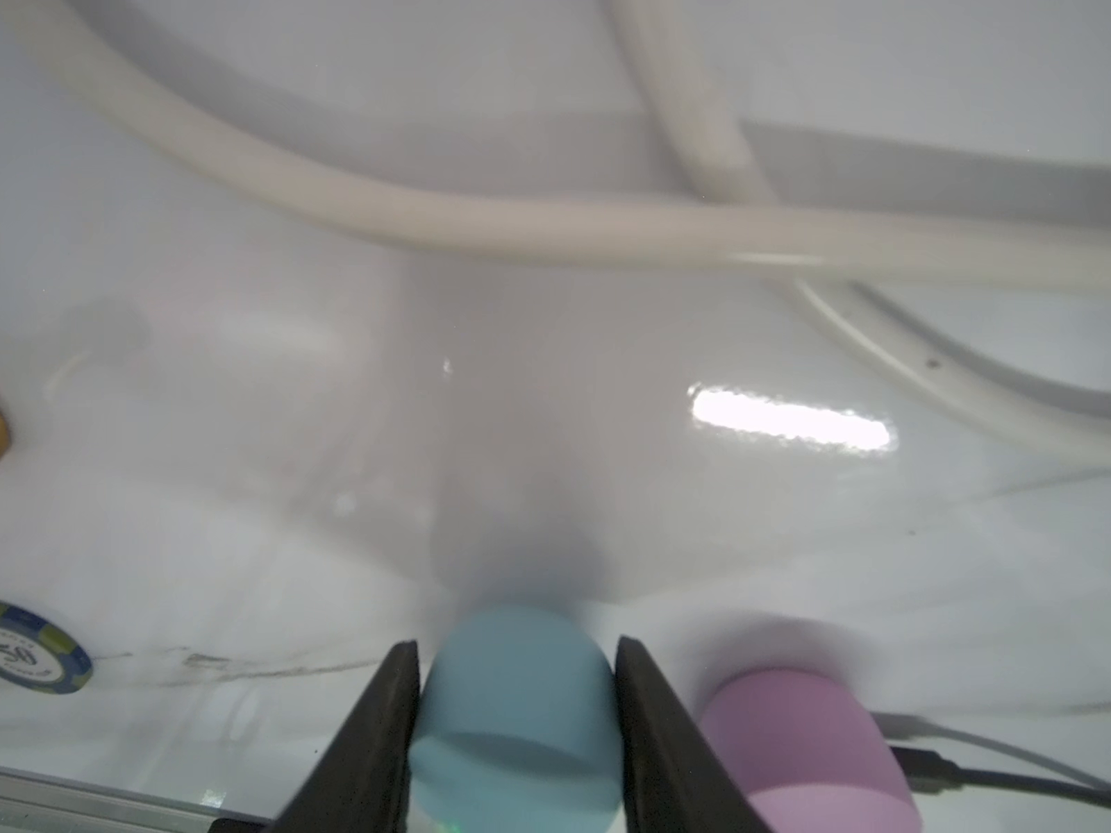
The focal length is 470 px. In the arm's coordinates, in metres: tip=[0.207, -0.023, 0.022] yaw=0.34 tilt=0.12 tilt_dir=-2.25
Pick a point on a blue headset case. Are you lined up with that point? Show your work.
Blue headset case: at (513, 722)
Going straight down, the gripper lands at: (527, 604)
Offset right in the image ≈ 0.001 m
Offset up in the image ≈ 0.014 m (measured in the arm's xy plane; from this camera angle, the point appears below the landing spot)
Image right, in the arm's axes = (cos(yaw), sin(yaw)) = (cos(0.34), sin(0.34)) = (0.943, 0.333)
Image up, in the arm's axes = (-sin(yaw), cos(yaw)) = (-0.333, 0.943)
Move = offset right * image right + offset up * image up = 0.001 * (0.943, 0.333) + 0.014 * (-0.333, 0.943) = (-0.004, 0.014) m
Target = tip + move = (0.207, -0.023) + (-0.004, 0.014) = (0.203, -0.009) m
Distance to move = sqrt((-0.004)^2 + 0.014^2) = 0.015 m
Lined up (within 0.02 m)? 0.015 < 0.02, so yes
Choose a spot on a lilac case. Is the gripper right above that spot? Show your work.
Lilac case: at (798, 749)
Going straight down, the gripper lands at: (527, 604)
Offset right in the image ≈ 0.056 m
Offset up in the image ≈ -0.010 m
Image right, in the arm's axes = (cos(yaw), sin(yaw)) = (cos(0.34), sin(0.34)) = (0.943, 0.333)
Image up, in the arm's axes = (-sin(yaw), cos(yaw)) = (-0.333, 0.943)
Move = offset right * image right + offset up * image up = 0.056 * (0.943, 0.333) + (-0.010) * (-0.333, 0.943) = (0.056, 0.009) m
Target = tip + move = (0.207, -0.023) + (0.056, 0.009) = (0.263, -0.014) m
Distance to move = sqrt(0.056^2 + 0.009^2) = 0.057 m
Lined up (within 0.02 m)? 0.057 >= 0.02, so no
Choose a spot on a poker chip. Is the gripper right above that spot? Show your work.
Poker chip: at (19, 645)
Going straight down, the gripper lands at: (527, 604)
Offset right in the image ≈ -0.155 m
Offset up in the image ≈ -0.039 m
Image right, in the arm's axes = (cos(yaw), sin(yaw)) = (cos(0.34), sin(0.34)) = (0.943, 0.333)
Image up, in the arm's axes = (-sin(yaw), cos(yaw)) = (-0.333, 0.943)
Move = offset right * image right + offset up * image up = -0.155 * (0.943, 0.333) + (-0.039) * (-0.333, 0.943) = (-0.133, -0.088) m
Target = tip + move = (0.207, -0.023) + (-0.133, -0.088) = (0.074, -0.111) m
Distance to move = sqrt((-0.133)^2 + (-0.088)^2) = 0.159 m
Lined up (within 0.02 m)? 0.159 >= 0.02, so no
